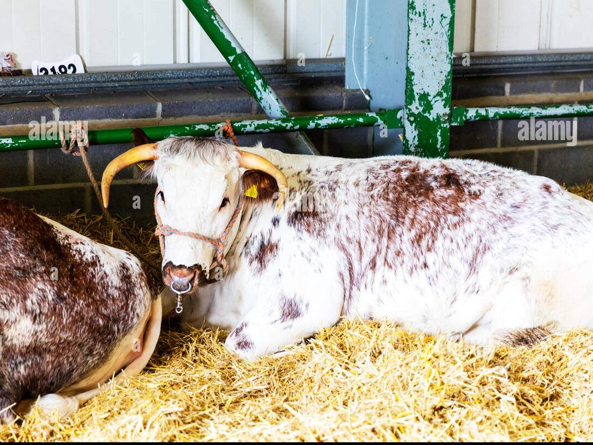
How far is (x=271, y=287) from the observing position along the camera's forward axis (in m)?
3.56

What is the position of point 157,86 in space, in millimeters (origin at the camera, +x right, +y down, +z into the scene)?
(-855, -835, 5071)

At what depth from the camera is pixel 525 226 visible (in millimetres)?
3572

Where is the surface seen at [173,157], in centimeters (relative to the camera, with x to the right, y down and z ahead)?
(-50, -26, 333)

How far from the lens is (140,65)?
5.01 m

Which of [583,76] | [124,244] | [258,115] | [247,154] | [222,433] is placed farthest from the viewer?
[583,76]

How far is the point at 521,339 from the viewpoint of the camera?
3.46 metres

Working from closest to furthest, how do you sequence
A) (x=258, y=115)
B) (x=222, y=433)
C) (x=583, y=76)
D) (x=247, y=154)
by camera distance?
(x=222, y=433), (x=247, y=154), (x=258, y=115), (x=583, y=76)

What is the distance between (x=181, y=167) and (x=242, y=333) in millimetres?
746

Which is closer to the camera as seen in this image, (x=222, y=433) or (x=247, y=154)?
(x=222, y=433)

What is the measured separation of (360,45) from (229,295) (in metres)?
2.16

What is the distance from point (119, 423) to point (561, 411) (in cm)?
155

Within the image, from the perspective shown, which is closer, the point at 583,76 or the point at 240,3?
the point at 240,3

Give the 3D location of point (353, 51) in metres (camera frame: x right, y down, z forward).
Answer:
(0.36, -1.08, 5.20)

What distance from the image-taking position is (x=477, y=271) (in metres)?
3.55

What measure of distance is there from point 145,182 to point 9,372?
46.9 inches

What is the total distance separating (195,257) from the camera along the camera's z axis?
10.6 feet

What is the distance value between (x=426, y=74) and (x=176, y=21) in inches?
60.9

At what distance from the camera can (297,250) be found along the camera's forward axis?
11.8 feet

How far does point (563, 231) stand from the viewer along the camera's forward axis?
354 cm

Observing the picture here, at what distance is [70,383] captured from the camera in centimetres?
305

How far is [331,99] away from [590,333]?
7.79 feet

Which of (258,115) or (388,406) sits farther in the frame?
(258,115)
